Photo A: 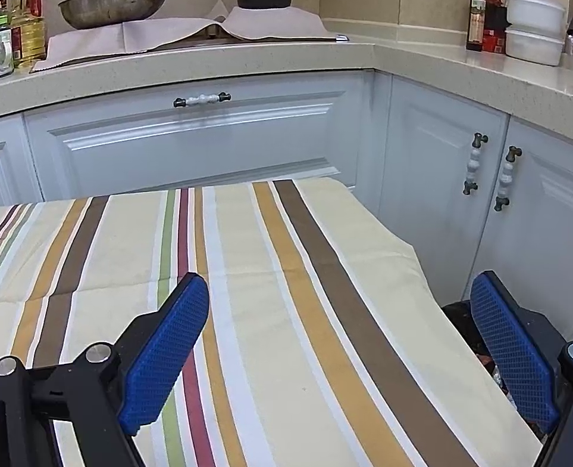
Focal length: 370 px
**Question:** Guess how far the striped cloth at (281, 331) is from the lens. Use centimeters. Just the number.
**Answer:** 31.2

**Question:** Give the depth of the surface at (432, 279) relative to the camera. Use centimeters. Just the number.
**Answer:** 81.6

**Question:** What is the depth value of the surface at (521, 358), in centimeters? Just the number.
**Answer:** 7.7

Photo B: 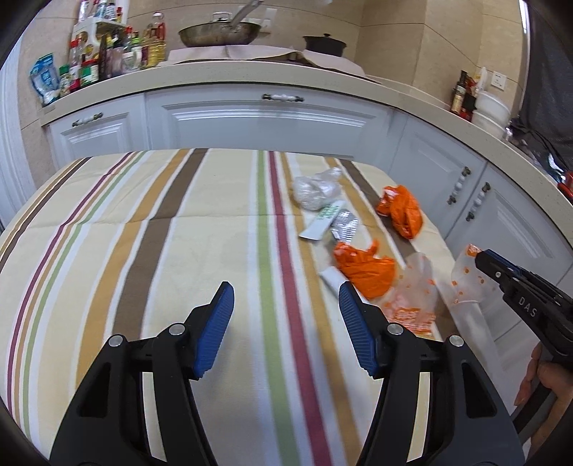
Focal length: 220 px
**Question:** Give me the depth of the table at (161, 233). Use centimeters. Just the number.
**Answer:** 21.1

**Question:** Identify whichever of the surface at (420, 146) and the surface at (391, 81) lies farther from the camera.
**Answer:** surface at (391, 81)

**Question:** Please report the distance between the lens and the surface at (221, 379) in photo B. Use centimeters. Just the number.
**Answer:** 12.0

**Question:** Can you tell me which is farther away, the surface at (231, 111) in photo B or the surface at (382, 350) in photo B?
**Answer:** surface at (231, 111) in photo B

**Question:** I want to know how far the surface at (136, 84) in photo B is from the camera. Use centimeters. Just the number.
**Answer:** 38.1

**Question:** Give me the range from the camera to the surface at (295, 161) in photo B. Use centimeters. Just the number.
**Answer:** 38.8

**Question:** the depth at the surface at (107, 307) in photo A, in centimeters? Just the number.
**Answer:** 33.0

